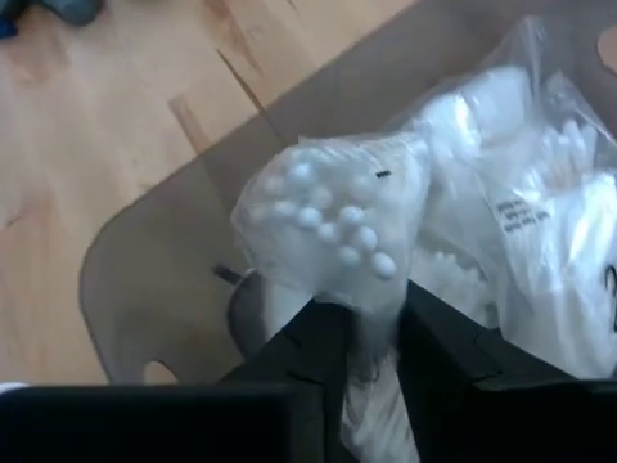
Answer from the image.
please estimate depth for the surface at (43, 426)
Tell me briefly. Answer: Roughly 3.7 centimeters from the viewpoint.
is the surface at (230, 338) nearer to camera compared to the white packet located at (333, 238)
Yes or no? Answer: No
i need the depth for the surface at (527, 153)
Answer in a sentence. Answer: Its depth is about 13.2 centimeters.
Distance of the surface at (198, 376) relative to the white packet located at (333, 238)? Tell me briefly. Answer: Straight line: 12.9 centimeters.
